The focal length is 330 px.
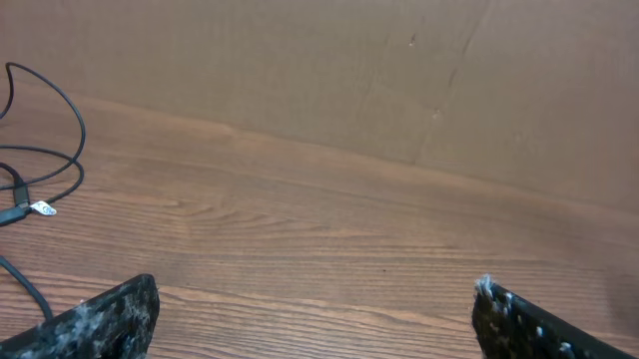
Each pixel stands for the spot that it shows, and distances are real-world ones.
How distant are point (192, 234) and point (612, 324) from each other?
512 millimetres

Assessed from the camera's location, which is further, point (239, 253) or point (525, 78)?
point (525, 78)

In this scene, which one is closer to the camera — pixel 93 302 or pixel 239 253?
pixel 93 302

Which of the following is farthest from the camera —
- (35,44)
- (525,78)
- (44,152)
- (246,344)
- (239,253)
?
(525,78)

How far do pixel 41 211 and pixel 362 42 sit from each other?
1.621 feet

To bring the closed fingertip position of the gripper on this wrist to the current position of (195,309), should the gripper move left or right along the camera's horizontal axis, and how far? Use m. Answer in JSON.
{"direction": "left", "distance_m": 0.103}

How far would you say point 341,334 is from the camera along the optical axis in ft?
0.93

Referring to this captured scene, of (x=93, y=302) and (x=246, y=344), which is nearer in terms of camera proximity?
(x=93, y=302)

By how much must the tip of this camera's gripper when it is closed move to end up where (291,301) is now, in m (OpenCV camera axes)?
(-0.026, 0.079, 0.205)

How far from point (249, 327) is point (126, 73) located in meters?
0.49

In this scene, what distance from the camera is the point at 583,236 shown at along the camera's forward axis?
589 mm

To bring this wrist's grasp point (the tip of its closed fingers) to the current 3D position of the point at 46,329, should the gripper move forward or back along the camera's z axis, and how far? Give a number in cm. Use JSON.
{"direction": "back", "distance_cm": 3.4}

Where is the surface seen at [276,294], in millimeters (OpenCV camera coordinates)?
(-42, 107, 302)

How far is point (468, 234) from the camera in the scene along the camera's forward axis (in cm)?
48.8

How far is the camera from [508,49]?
0.58 m

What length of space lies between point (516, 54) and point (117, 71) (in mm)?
699

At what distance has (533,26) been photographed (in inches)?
22.13

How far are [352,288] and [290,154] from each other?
28.9 cm

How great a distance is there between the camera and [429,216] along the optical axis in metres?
0.50

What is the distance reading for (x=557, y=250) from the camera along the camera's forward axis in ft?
1.70

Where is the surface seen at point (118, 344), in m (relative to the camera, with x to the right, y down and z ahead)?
(-0.050, 0.041, 0.080)

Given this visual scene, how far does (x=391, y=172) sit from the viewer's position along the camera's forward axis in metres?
0.61

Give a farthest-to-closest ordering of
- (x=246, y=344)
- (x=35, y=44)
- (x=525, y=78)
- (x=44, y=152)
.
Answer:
(x=525, y=78) > (x=35, y=44) > (x=44, y=152) > (x=246, y=344)

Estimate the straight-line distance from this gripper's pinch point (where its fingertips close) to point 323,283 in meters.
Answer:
0.24

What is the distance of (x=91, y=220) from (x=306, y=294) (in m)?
0.23

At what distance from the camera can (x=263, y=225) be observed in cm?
38.1

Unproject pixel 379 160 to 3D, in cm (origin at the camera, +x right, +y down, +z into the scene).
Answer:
(11.8, -4.0, 64.5)
